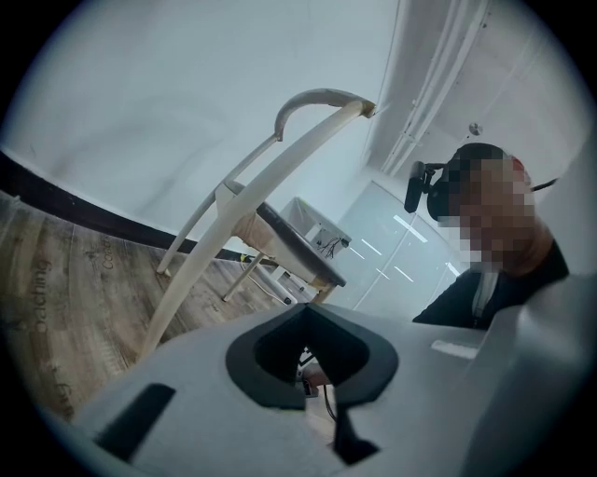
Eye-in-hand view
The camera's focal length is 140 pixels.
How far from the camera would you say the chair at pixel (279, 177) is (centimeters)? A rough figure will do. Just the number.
16

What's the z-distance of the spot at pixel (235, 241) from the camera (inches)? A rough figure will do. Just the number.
37

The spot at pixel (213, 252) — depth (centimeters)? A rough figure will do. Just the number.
15

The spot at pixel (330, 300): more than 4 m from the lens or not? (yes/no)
no

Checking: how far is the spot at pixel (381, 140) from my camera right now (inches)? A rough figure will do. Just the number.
89

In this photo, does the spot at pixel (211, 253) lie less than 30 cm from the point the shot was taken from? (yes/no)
yes

